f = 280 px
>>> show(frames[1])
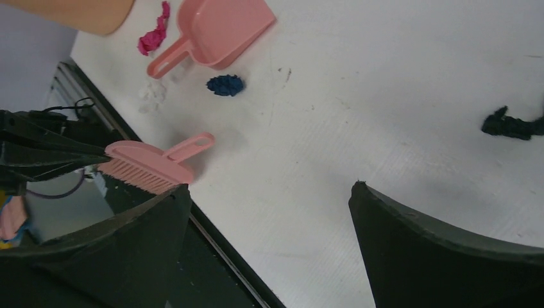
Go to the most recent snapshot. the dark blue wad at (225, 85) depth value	383 millimeters
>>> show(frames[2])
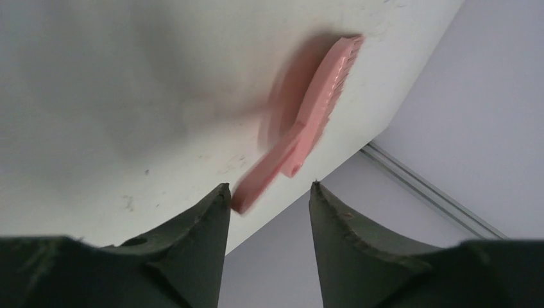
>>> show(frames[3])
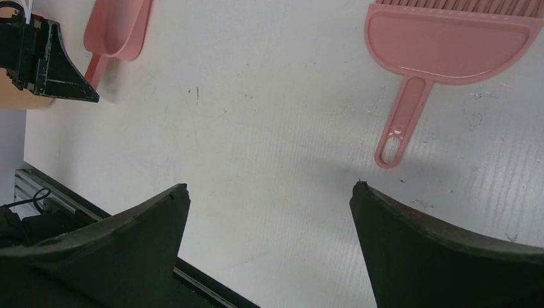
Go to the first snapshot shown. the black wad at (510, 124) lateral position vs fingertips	191 millimeters right
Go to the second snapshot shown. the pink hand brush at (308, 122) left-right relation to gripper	right
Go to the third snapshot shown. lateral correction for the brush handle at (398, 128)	right
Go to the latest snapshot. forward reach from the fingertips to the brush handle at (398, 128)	89 millimeters
